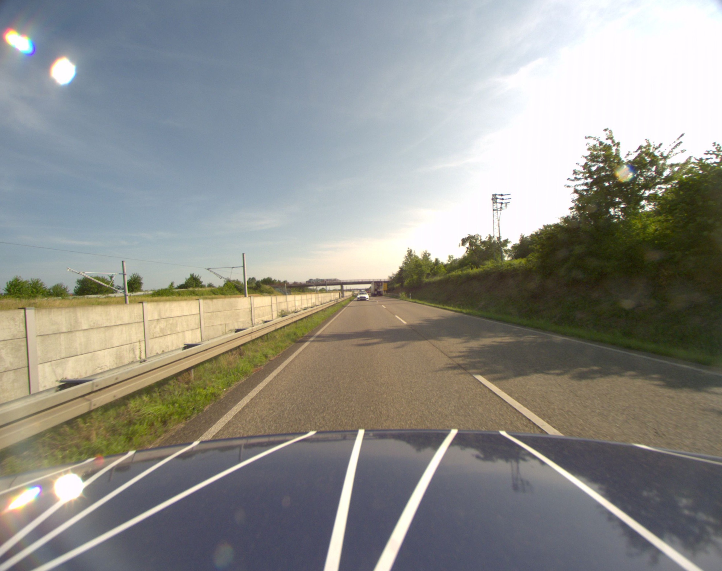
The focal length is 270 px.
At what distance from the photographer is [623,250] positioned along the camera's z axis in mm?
11100

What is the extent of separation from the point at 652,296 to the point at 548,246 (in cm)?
635

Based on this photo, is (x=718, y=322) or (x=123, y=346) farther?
(x=123, y=346)

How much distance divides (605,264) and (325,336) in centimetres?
1215

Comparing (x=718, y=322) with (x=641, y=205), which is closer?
(x=718, y=322)

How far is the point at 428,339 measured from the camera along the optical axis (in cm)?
896

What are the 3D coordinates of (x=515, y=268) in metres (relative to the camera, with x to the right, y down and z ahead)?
(12.02, -1.30, 21.28)

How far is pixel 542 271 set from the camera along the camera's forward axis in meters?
16.7

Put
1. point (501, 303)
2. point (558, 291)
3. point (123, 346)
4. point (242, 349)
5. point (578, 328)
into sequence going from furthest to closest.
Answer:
point (501, 303), point (558, 291), point (123, 346), point (578, 328), point (242, 349)

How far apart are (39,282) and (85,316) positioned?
176 feet

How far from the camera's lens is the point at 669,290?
9.42 m

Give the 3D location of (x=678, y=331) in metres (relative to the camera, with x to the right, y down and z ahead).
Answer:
(8.99, 1.30, 7.69)

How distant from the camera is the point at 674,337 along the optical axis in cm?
757

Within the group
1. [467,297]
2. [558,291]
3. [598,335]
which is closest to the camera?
[598,335]

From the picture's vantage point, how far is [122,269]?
92.0 feet

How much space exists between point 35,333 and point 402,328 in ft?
44.4

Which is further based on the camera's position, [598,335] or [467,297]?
[467,297]

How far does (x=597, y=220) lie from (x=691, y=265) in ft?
16.5

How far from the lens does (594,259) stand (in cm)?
1260

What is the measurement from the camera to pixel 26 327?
375 inches

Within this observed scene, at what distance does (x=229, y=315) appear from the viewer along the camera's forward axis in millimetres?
21872

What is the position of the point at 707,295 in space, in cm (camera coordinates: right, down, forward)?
(1041, 32, 818)

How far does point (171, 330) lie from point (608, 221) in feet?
77.5
